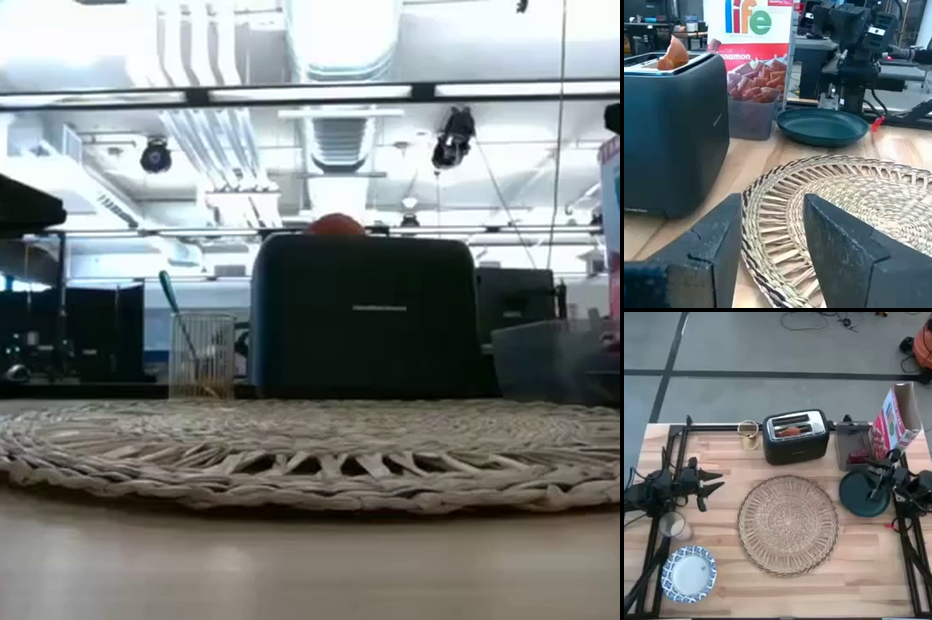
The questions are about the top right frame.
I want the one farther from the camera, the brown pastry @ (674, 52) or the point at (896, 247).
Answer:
the brown pastry @ (674, 52)
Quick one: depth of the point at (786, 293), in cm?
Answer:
about 25.9 cm
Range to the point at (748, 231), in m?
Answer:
about 0.325 m
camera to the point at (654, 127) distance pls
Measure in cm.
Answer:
about 27.2 cm
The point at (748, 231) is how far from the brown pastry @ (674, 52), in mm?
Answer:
about 229 mm
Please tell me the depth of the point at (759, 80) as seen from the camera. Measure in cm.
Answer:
about 67.5 cm
